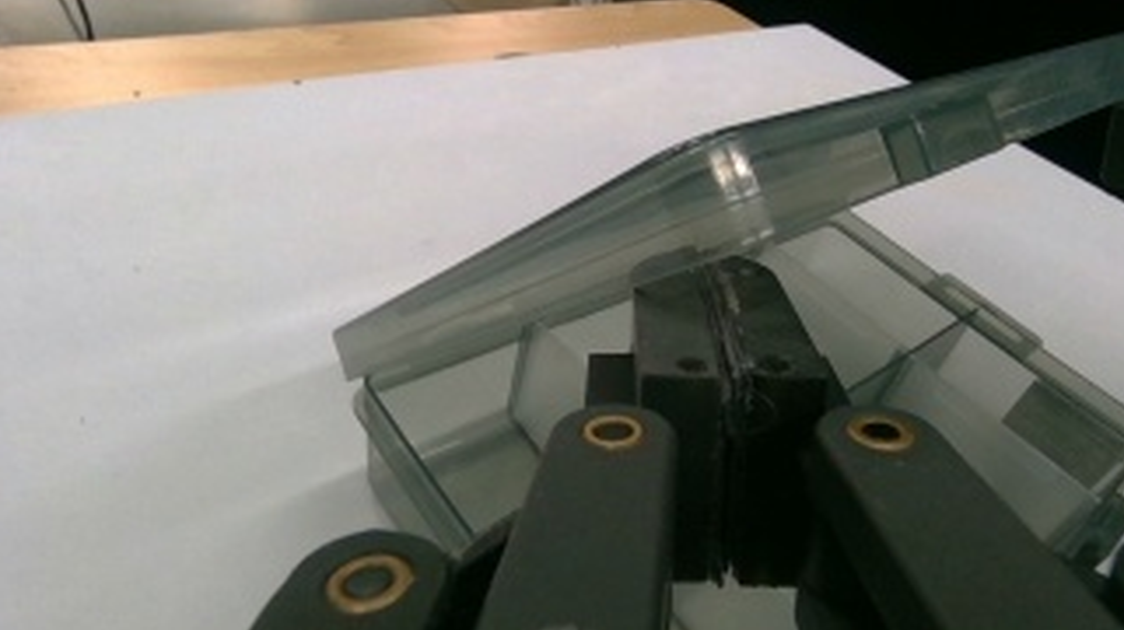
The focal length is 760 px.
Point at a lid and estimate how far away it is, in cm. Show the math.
Position in the image: (751, 183)
Opposite edges: (755, 123), (795, 231)
Size in the image = sqrt((795 - 755)^2 + (231 - 123)^2) = 115 px
Real size: about 1.4 cm
Depth = focal length * real size / size in the image = 760 * 1.4 / 115 = 9.3 cm
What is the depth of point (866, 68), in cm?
54.1
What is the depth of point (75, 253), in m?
0.24
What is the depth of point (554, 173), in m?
0.34
